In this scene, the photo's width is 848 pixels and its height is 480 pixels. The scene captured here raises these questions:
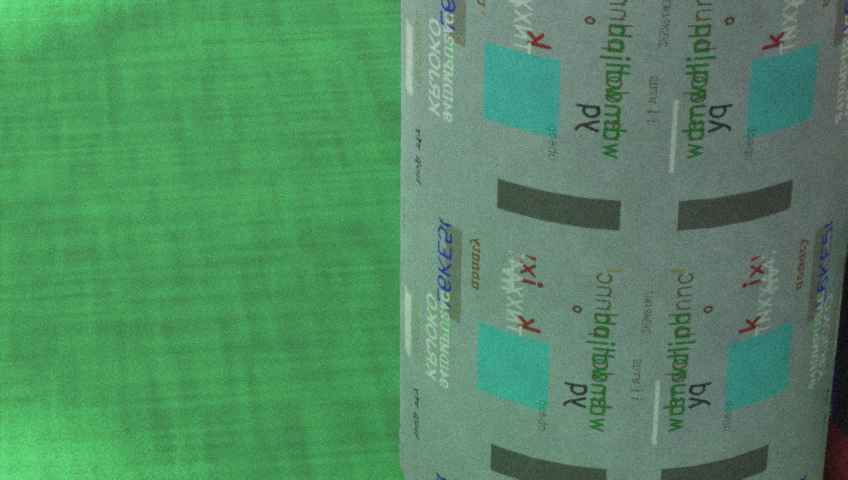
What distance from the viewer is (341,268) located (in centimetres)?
56.2

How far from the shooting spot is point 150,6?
693 millimetres

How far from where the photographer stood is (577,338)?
42.5 cm

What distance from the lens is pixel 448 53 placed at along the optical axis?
1.364ft

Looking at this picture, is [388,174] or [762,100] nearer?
[762,100]

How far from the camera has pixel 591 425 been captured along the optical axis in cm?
43.3

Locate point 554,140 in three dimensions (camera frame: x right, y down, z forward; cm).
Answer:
(2.2, -1.7, 40.8)

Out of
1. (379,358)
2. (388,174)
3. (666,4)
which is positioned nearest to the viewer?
(666,4)

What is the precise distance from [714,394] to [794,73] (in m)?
0.061

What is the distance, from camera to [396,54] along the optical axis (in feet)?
2.183

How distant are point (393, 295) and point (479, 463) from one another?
0.356 ft

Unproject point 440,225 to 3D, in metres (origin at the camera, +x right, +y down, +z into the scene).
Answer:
(0.003, -0.003, 0.433)

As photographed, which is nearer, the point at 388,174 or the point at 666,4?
the point at 666,4

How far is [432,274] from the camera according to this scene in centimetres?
44.1

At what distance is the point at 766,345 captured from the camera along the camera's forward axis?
17.03 inches

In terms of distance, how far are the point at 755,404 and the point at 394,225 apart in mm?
161

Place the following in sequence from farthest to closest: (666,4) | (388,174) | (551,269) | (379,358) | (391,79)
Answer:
1. (391,79)
2. (388,174)
3. (379,358)
4. (551,269)
5. (666,4)

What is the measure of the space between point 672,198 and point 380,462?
110mm

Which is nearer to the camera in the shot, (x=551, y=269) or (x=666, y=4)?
(x=666, y=4)

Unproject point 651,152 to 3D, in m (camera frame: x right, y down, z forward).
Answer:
(0.038, -0.015, 0.406)

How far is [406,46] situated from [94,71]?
0.781 ft

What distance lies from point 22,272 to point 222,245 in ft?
0.153

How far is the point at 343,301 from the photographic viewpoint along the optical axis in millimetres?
549
